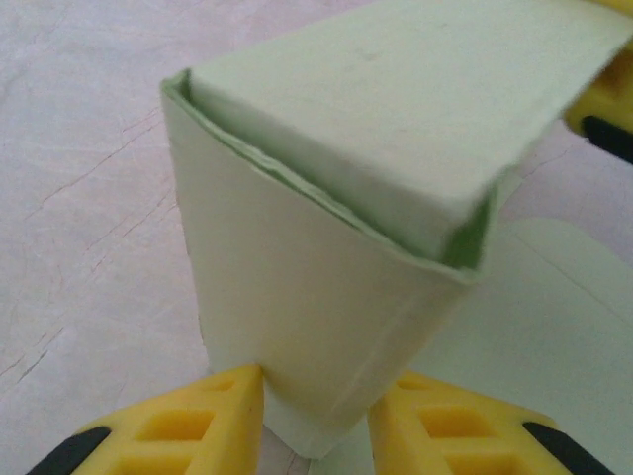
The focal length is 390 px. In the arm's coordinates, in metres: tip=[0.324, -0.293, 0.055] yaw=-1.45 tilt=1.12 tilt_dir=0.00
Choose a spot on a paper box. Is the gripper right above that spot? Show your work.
Paper box: pixel (343, 147)
Going straight down, the gripper lands at: (314, 385)
Offset right in the image: about -0.013 m (measured in the arm's xy plane; from this camera angle, the point appears right of the landing spot)
Offset up in the image: about 0.009 m
Image right, in the arm's axes = (cos(yaw), sin(yaw)) = (cos(-1.45), sin(-1.45)) = (0.121, -0.993)
Image up, in the arm's axes = (-sin(yaw), cos(yaw)) = (0.993, 0.121)
Move = offset right * image right + offset up * image up = -0.013 * (0.121, -0.993) + 0.009 * (0.993, 0.121) = (0.007, 0.014) m
New position = tip + move = (0.324, -0.293) + (0.007, 0.014) = (0.331, -0.279) m
Length of the move = sqrt(0.007^2 + 0.014^2) = 0.016 m
Lined up (within 0.02 m)? 0.016 < 0.02, so yes
